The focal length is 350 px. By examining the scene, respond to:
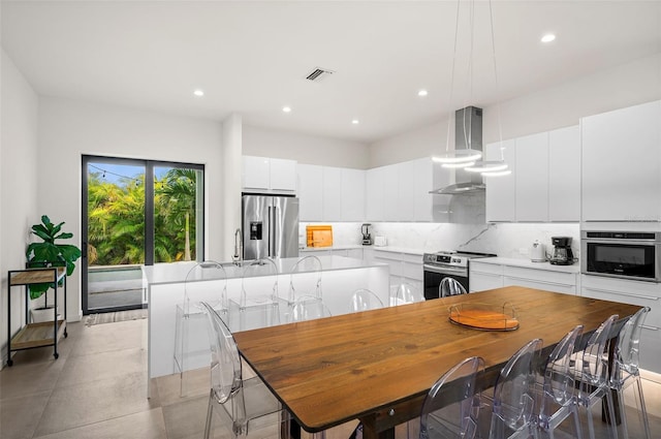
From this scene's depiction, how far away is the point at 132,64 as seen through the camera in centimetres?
368

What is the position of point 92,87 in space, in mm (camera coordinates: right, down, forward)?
(-2897, -1609, 4316)

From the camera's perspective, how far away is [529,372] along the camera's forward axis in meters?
1.45

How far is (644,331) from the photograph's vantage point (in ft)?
10.2

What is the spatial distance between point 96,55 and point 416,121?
4333 millimetres

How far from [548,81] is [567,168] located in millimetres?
1061

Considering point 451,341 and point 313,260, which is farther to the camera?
point 313,260

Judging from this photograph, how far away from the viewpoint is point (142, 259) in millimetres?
5438

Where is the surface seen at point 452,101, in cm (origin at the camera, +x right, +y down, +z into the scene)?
(166, -159, 480)

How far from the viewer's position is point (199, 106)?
4996 mm

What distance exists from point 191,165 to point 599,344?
5.54m

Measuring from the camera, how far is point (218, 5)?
2.71 m

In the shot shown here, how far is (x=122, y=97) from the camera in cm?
465

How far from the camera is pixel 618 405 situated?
7.84ft

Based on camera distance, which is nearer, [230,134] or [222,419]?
[222,419]

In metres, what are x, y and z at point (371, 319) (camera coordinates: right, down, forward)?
(0.25, 0.62, 2.21)

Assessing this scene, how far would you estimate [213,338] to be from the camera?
1950 mm

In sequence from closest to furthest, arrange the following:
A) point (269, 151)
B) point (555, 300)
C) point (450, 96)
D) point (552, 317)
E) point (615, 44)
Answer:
1. point (552, 317)
2. point (555, 300)
3. point (615, 44)
4. point (450, 96)
5. point (269, 151)

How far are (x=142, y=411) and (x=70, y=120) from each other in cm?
407

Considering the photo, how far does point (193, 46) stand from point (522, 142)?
375 cm

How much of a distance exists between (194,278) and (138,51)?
225 centimetres

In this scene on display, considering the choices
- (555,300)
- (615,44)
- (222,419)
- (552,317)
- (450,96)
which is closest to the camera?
(222,419)

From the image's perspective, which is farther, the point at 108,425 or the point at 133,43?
the point at 133,43
